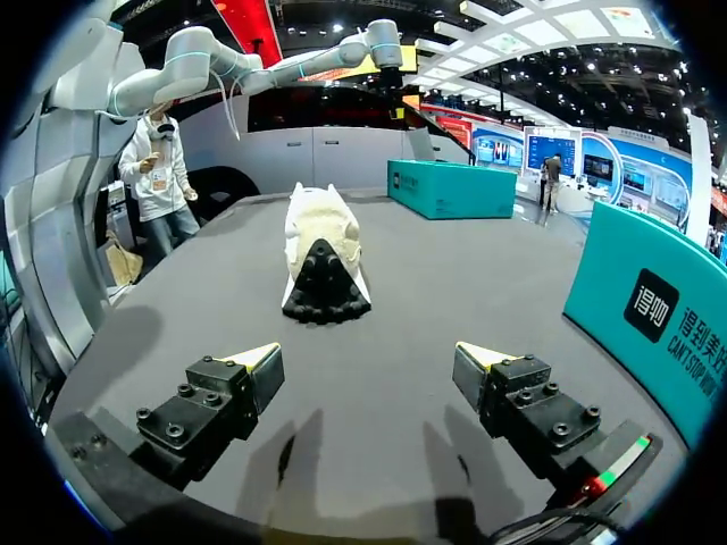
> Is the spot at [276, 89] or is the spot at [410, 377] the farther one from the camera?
The spot at [276, 89].
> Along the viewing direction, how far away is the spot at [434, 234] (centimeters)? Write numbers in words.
Forty-eight centimetres.
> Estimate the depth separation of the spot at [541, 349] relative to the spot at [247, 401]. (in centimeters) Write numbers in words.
Ten centimetres.
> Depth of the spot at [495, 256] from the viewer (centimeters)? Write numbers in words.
Thirty-eight centimetres.
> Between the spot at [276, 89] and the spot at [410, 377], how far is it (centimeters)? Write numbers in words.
Three hundred two centimetres.
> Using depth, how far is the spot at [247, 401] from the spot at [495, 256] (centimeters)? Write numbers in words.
Forty-one centimetres.
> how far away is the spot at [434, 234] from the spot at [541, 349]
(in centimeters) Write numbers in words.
Thirty-four centimetres.
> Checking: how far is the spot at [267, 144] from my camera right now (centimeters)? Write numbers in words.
Two hundred twenty-six centimetres.
